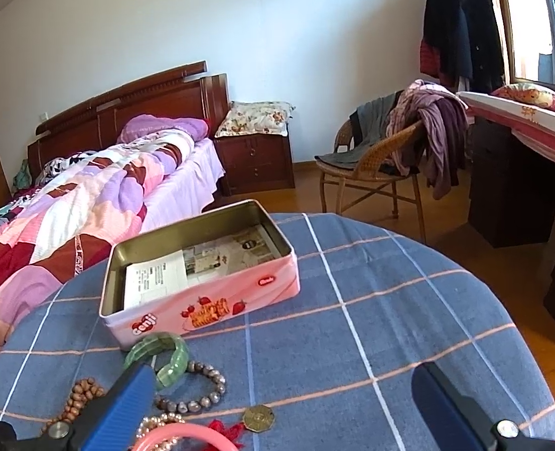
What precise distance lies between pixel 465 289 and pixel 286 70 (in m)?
2.37

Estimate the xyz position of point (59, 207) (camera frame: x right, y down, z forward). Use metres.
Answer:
(-0.712, -0.091, 0.829)

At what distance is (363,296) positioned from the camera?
28.1 centimetres

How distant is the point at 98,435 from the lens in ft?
0.19

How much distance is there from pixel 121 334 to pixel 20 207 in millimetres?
1553

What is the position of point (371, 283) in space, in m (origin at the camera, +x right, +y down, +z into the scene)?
(0.094, 0.056, 0.295)

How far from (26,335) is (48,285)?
31.4cm

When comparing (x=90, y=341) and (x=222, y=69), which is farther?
(x=222, y=69)

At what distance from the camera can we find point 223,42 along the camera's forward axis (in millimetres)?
2123

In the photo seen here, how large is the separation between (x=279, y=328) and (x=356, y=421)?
0.11 metres

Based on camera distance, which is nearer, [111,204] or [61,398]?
[61,398]

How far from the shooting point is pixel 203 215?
0.39 metres

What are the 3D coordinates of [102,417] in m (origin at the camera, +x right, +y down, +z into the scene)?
(-0.050, 0.051, 0.063)

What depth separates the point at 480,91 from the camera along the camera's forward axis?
1.60m

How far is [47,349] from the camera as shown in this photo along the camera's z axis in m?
0.26

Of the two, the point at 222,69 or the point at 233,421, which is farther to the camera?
the point at 222,69

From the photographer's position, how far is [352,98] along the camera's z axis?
231.6cm

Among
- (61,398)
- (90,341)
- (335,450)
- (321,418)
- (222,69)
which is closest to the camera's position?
(335,450)

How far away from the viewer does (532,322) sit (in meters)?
0.87

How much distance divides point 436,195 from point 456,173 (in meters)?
0.14

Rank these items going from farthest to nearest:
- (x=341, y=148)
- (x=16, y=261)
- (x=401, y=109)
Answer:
(x=341, y=148), (x=401, y=109), (x=16, y=261)

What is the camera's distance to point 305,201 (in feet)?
6.72

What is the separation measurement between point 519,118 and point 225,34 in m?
2.10
